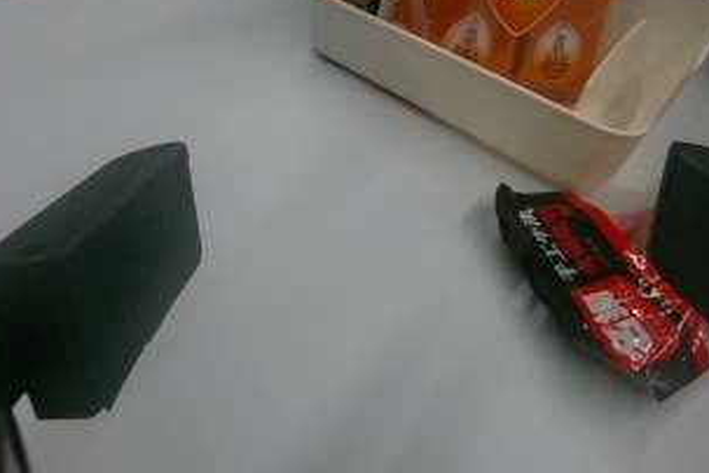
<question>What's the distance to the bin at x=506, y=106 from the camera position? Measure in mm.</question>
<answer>273 mm.</answer>
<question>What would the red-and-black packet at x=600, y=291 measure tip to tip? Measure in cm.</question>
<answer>Best guess, 11.9 cm.</answer>
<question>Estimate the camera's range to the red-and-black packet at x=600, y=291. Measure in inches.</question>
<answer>Approximately 9.2 in.</answer>
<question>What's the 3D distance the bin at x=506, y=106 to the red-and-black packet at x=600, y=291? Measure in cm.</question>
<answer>It comes to 10.6 cm.</answer>
